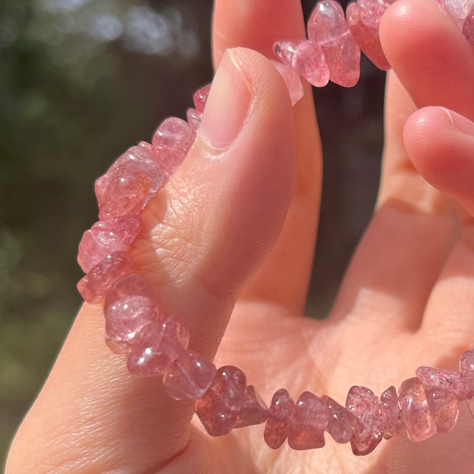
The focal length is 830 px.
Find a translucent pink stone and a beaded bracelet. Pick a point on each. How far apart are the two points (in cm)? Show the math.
Translucent pink stone: pixel (335, 42), depth: about 13.4 cm
Beaded bracelet: pixel (429, 384), depth: about 11.7 cm
Gap across the image: about 5.4 cm
Depth gap = 13.4 - 11.7 = 1.7 cm
Straight-line distance = sqrt(gap across the image^2 + depth gap^2) = sqrt(5.4^2 + 1.7^2) = 5.7 cm
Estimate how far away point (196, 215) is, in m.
0.10
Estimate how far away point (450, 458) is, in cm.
11.8
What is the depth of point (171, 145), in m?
0.12
